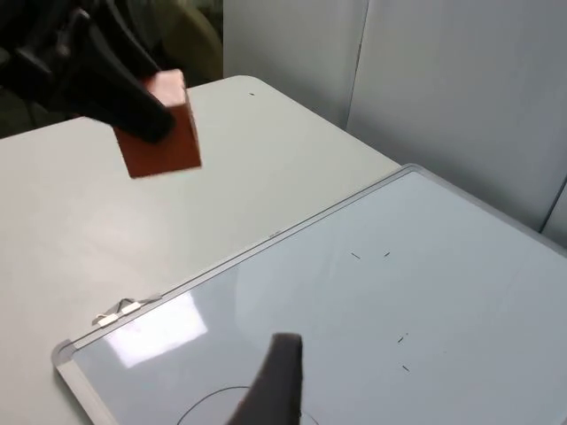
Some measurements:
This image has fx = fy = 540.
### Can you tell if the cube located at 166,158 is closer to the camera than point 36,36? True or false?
false

